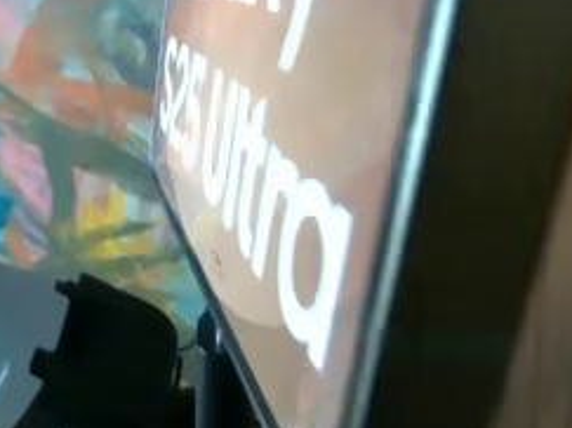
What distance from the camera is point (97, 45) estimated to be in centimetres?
92.7

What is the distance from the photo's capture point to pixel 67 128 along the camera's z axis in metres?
1.046

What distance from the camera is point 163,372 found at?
35.9 centimetres

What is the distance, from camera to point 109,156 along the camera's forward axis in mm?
1080

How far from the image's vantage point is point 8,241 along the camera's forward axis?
128.6 cm

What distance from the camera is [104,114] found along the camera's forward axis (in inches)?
39.95

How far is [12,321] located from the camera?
326 millimetres

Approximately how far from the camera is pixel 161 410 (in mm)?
350
